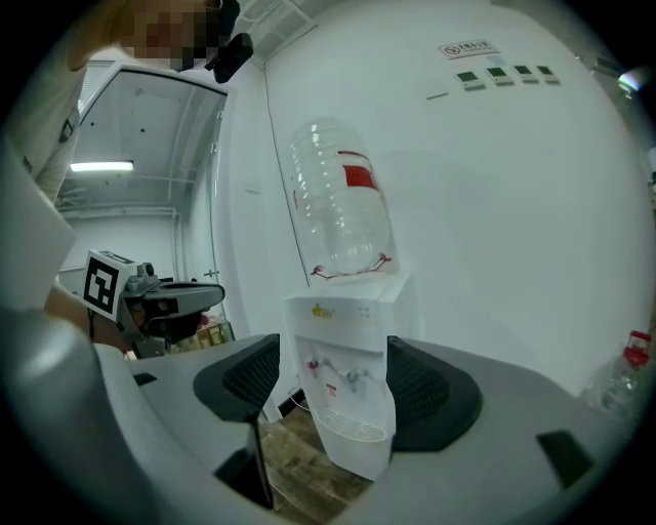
The point at column 381, row 286 has a depth from the camera of 314mm.
The photo places the point at column 245, row 221 at a depth of 811mm.
The point at column 182, row 270 lies at roughly 3110mm from the camera.
The depth of the point at column 310, row 385 is 398mm.
A straight line from the point at column 381, row 286 to the point at column 340, row 252 would be 128mm long.
In the depth comparison of the point at column 340, row 252 and the point at column 368, row 334, the closer one is the point at column 368, row 334.
